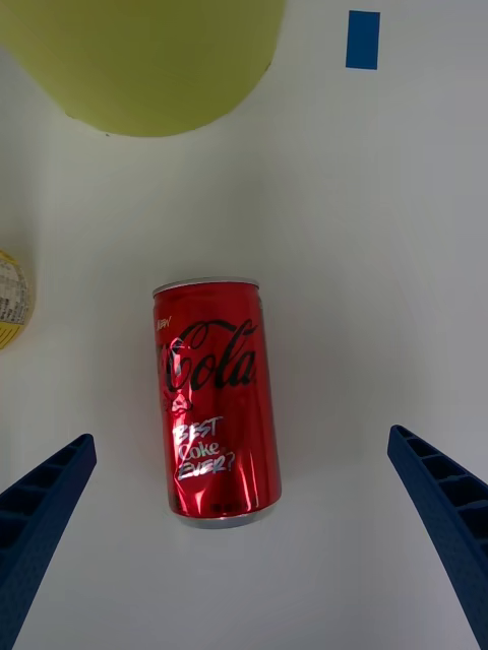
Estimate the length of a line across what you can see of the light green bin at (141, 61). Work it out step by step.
Actual size ≈ 13.0 cm
Edge pixels: (24, 68), (267, 68)
Size in the image = 267 - 24 = 243 px
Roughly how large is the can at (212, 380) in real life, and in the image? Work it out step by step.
Actual size ≈ 9.9 cm
Edge pixels: (203, 282), (227, 520)
Size in the image = sqrt((227 - 203)^2 + (520 - 282)^2) = 239 px
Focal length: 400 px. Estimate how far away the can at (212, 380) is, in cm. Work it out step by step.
Depth = focal length * actual size / size in the image = 400 * 9.9 / 239 = 16.6 cm
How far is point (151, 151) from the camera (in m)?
0.231
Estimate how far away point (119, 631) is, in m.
0.206
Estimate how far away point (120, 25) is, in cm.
14.8
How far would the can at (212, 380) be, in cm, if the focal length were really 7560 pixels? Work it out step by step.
Depth = focal length * actual size / size in the image = 7560 * 9.9 / 239 = 313.2 cm
